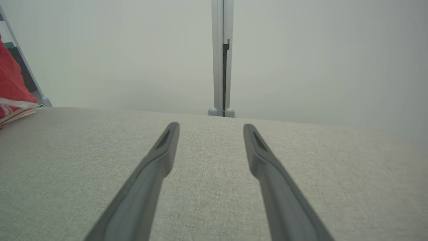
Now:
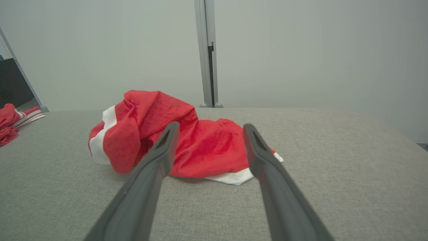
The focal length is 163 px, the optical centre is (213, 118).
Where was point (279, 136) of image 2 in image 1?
[315, 168]
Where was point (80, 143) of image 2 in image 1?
[61, 154]
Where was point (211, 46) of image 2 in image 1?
[227, 44]
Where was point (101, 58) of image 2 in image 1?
[105, 51]
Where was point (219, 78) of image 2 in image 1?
[233, 81]
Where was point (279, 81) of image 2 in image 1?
[302, 89]
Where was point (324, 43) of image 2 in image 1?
[359, 48]
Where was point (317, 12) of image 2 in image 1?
[355, 11]
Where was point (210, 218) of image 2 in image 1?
out of view
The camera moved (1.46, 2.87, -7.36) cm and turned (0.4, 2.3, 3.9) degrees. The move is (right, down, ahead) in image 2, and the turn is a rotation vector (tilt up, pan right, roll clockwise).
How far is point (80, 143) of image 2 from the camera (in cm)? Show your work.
Same point in image 1: (61, 154)
Lens distortion: too large to triangulate
Estimated depth ~ 32.1 cm
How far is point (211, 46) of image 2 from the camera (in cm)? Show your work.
Same point in image 1: (227, 44)
Lens distortion: small
With the camera's turn undone = (227, 44) rotated by (-0.4, -2.3, -3.9) degrees = (215, 45)
Disparity in x = 215 - 211 = 4 px, too small to triangulate
Estimated depth ~ 63.1 cm
